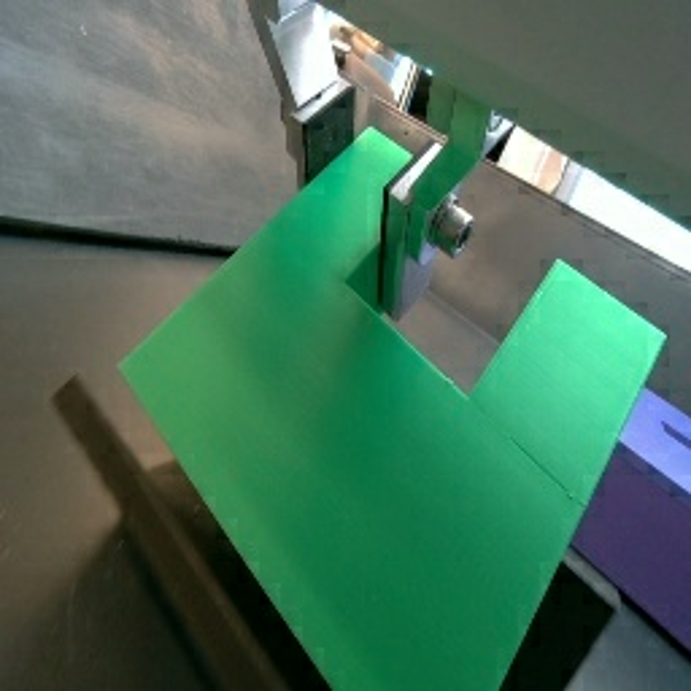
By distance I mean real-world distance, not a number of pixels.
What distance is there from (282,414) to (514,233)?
49.3 centimetres

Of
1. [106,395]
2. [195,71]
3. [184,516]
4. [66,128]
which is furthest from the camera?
[195,71]

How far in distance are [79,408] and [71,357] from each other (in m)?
0.086

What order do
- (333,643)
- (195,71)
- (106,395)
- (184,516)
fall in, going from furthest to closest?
(195,71), (106,395), (184,516), (333,643)

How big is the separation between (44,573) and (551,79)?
133mm

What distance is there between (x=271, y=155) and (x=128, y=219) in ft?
0.537

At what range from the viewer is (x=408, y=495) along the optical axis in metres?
0.090

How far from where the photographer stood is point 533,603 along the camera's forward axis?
0.263ft

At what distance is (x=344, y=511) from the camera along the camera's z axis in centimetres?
8.9

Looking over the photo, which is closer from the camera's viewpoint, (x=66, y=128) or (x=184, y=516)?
(x=184, y=516)

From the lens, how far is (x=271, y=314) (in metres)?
0.112

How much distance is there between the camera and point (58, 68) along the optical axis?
0.790 ft

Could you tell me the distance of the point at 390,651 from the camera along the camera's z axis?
0.078 m

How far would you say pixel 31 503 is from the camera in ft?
0.377

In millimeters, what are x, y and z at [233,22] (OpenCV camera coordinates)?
(-95, -220, 380)

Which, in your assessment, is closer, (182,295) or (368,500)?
(368,500)

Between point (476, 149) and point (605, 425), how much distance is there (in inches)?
2.23

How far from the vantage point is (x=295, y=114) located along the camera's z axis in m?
0.127

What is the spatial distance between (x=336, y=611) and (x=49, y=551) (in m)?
0.079

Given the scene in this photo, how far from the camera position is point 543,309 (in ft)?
0.356

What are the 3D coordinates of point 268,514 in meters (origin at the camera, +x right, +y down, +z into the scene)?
(-0.015, 0.027, 0.090)

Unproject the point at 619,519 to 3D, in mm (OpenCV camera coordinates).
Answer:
(141, 66, 209)
